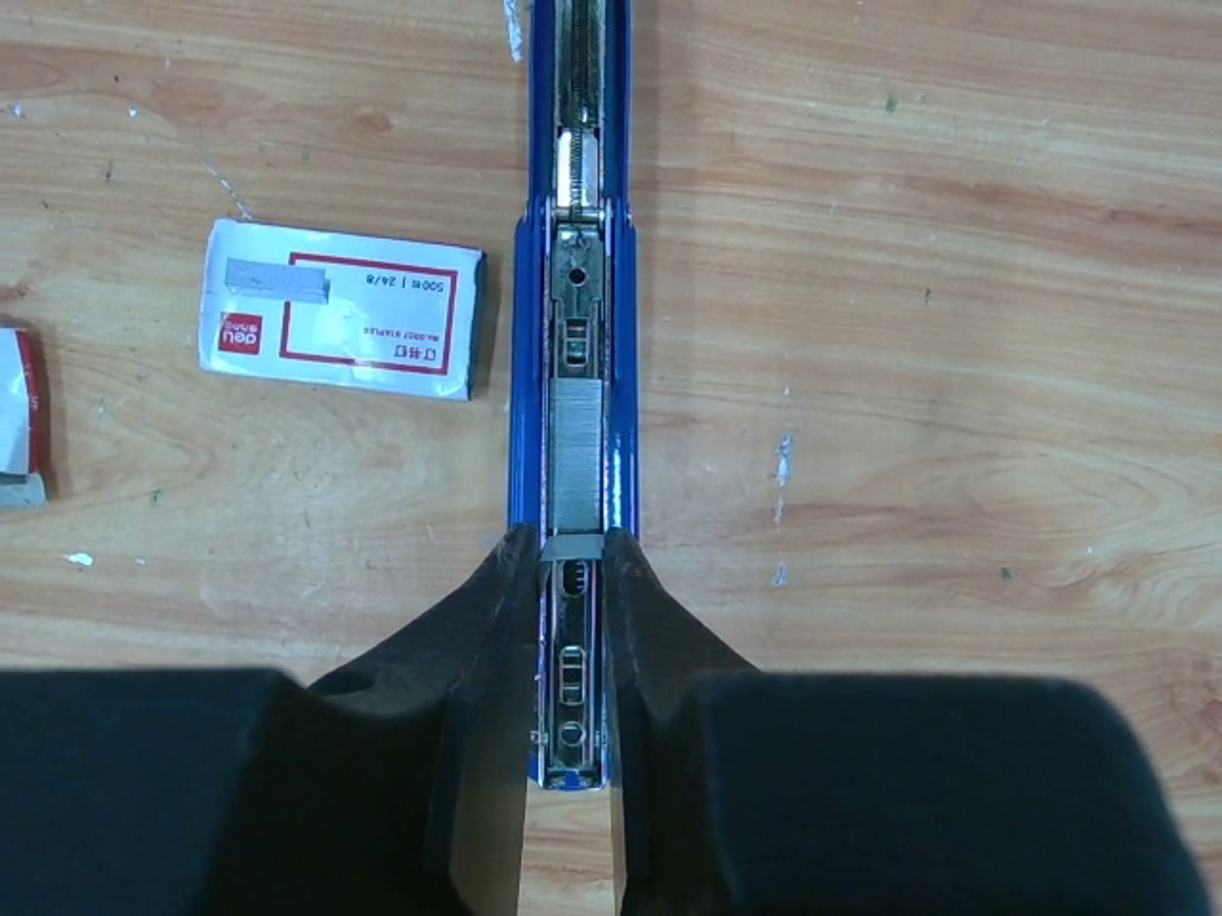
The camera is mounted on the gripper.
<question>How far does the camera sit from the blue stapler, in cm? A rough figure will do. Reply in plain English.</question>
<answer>Estimated at 18 cm.</answer>
